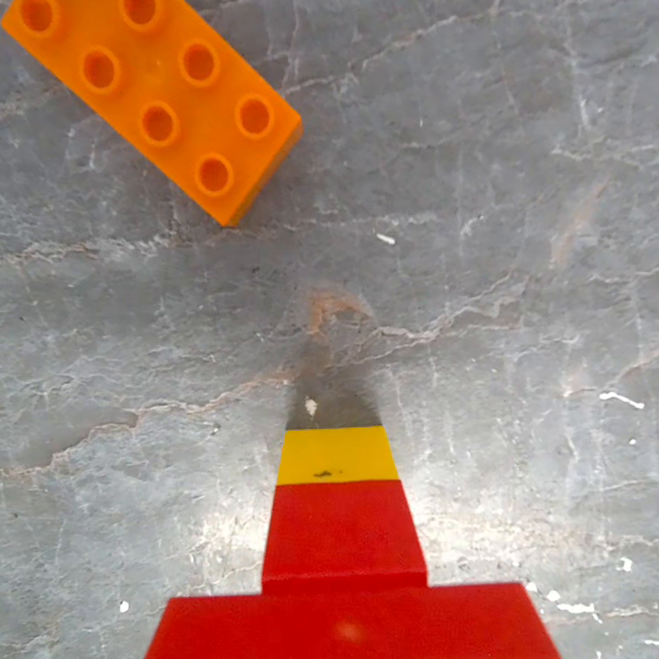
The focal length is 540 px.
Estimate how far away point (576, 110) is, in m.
0.153
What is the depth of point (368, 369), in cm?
16.9
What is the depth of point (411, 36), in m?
0.145
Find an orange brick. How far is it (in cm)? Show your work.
Pixel: (96, 15)
Opposite edges: (104, 118), (197, 15)
Span in the image = √((197 - 104)² + (118 - 15)²) = 139 px
Physical span ≈ 3.1 cm
Depth = focal length · physical span / span in the image = 540 · 3.1 / 139 = 12.0 cm
